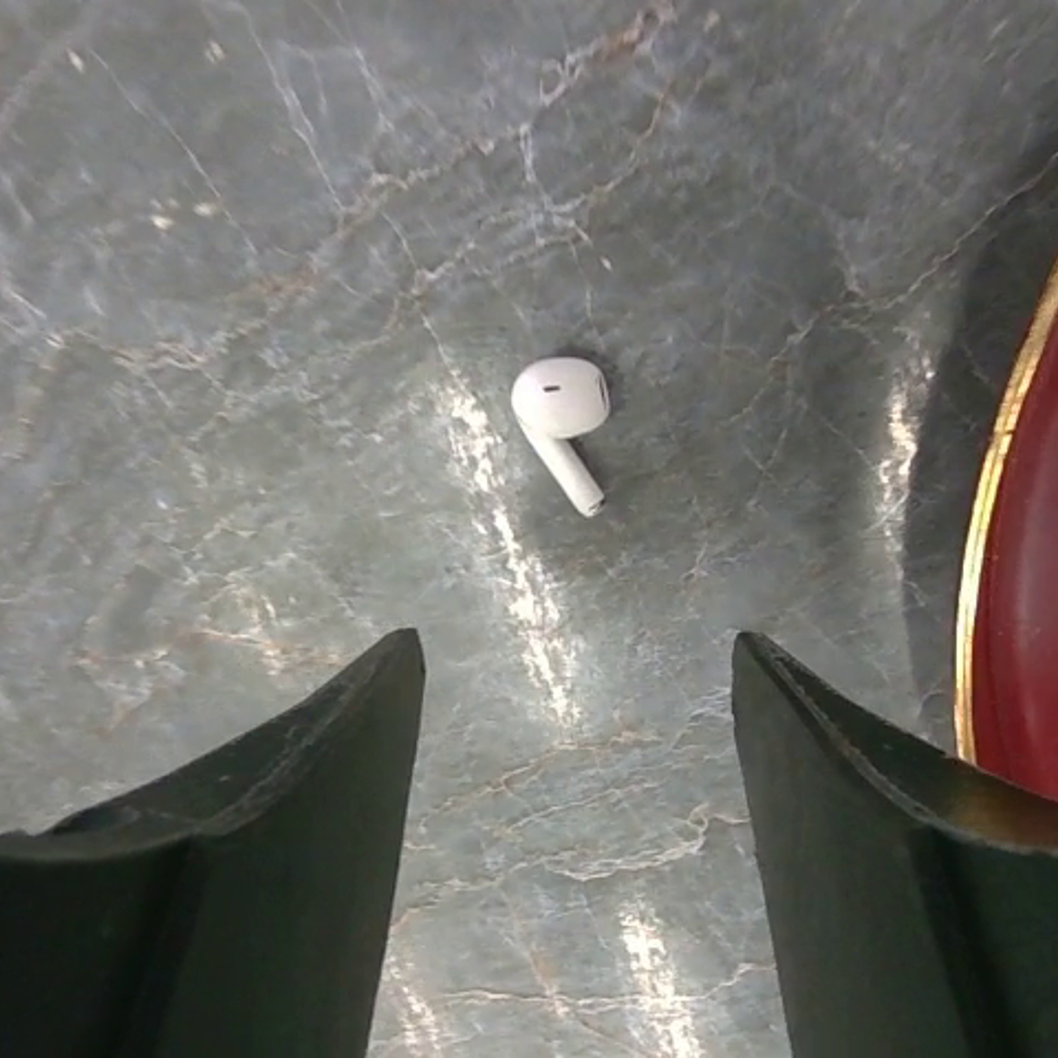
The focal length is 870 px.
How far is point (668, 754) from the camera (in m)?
0.191
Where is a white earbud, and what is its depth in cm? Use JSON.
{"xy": [560, 391], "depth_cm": 16.0}
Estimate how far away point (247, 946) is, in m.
0.070
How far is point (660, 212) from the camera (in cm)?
15.7
